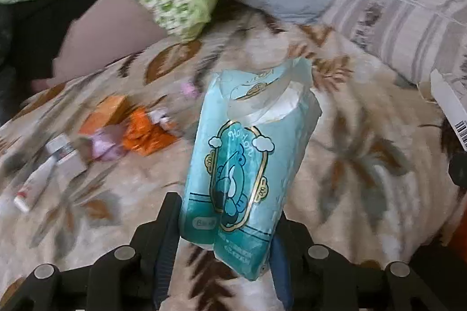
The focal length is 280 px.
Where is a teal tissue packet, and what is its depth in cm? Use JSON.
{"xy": [245, 162], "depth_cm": 9.5}
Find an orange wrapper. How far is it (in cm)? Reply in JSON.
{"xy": [147, 133], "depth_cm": 35.1}
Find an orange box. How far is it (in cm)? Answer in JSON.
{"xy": [104, 115], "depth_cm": 42.1}
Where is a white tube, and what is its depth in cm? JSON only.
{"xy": [32, 189], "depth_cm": 32.7}
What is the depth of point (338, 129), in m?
0.323
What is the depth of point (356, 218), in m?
0.235
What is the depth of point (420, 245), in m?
0.226
